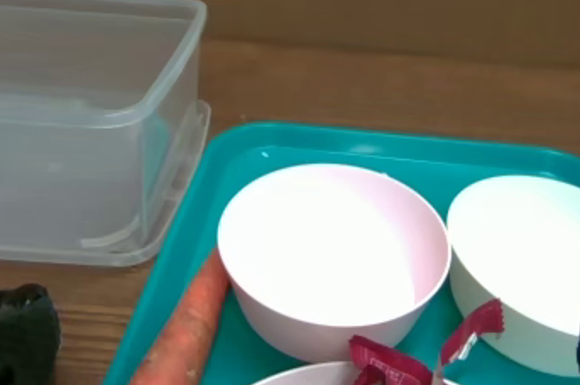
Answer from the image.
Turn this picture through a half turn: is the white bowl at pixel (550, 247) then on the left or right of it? left
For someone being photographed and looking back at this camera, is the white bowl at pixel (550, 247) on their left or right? left
